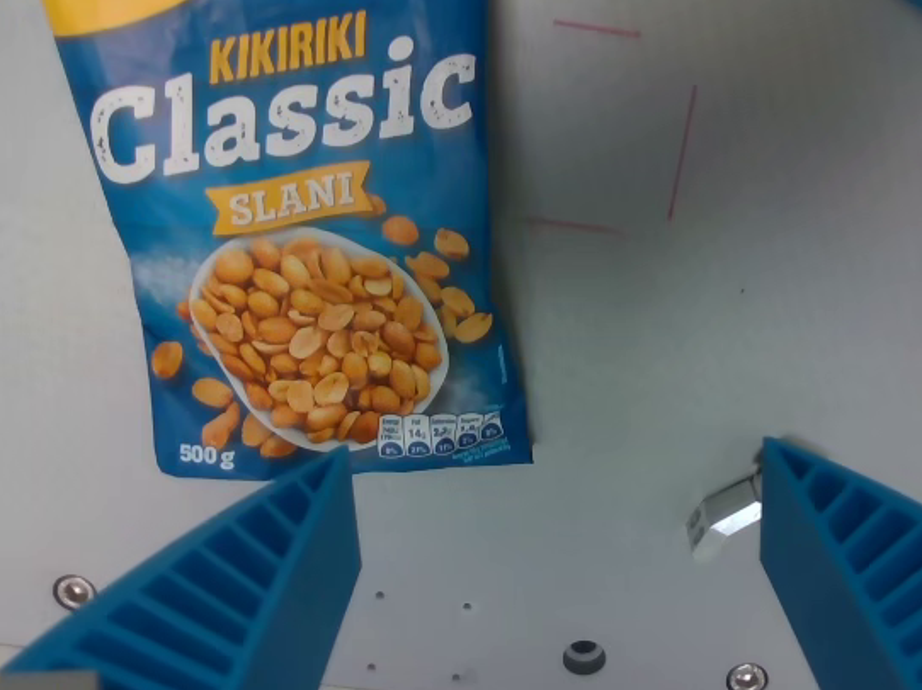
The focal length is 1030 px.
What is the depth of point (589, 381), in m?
0.384
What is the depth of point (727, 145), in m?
0.346
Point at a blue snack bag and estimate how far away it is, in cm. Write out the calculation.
Location: (283, 124)
Opposite edges: (119, 234), (487, 200)
Apparent size = sqrt((487 - 119)^2 + (234 - 200)^2) = 370 px
Real size ≈ 12.1 cm
Depth = focal length * real size / apparent size = 1030 * 12.1 / 370 = 33.7 cm
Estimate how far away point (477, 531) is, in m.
0.413
